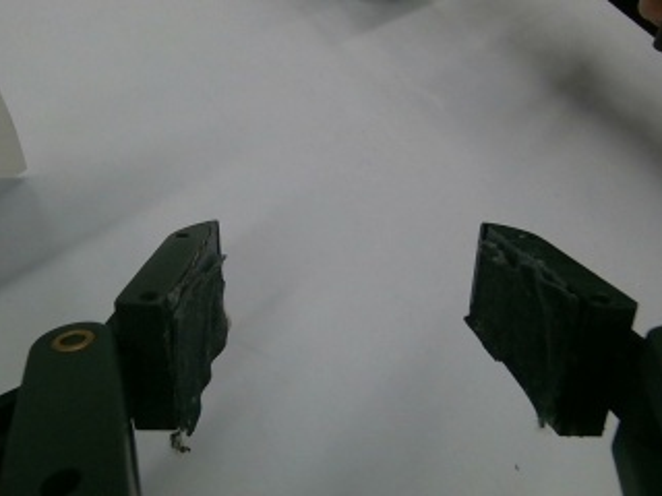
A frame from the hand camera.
the spot at (178, 360) camera depth:
7 cm
nearer of the spot at (205, 290) and the spot at (429, 430):
the spot at (205, 290)
camera-to-spot at (644, 38) distance:
43 cm
camera range to the spot at (425, 63):
27 cm
estimated depth of the spot at (385, 29):
27 cm
